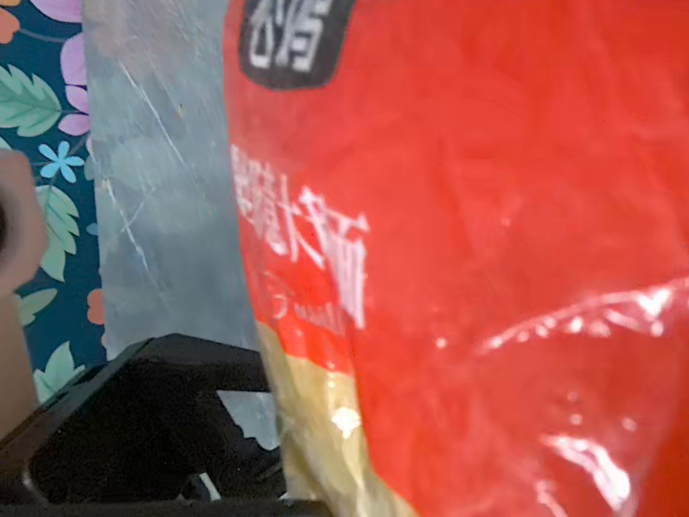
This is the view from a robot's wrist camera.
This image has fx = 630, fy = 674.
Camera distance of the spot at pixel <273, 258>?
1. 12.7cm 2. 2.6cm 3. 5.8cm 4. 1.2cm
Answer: 1
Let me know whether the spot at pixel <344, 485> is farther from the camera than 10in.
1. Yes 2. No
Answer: 2
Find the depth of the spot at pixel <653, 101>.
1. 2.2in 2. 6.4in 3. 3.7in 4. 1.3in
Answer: 1
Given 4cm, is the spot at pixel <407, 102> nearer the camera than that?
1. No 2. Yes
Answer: 1
